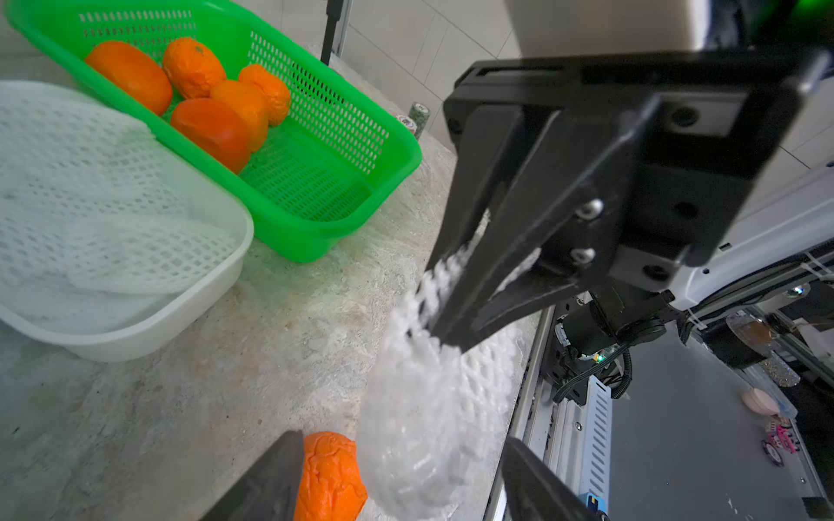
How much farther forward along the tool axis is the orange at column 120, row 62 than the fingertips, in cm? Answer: 30.0 cm or so.
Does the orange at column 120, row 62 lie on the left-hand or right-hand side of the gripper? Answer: That's left.
